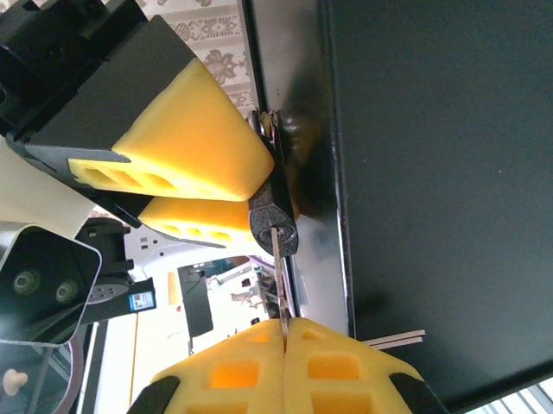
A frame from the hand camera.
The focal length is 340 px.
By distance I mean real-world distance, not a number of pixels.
- Find the distance between point column 444, row 195 and point column 245, row 337. Roughly is fine. Don't use digits.
- Sixty-six millimetres
- Let me know how far beyond point column 444, row 195 point column 10, row 286 sits along the viewing direction. Roughly is fine. Don't use digits.
- Twenty-four millimetres
- Range to point column 111, row 222? Roughly is fine. Don't use digits.
- Four hundred twenty-three millimetres
- In this picture, how far from the camera is point column 206, row 30? Roughly is fine. Don't use digits.
- Six hundred eighteen millimetres
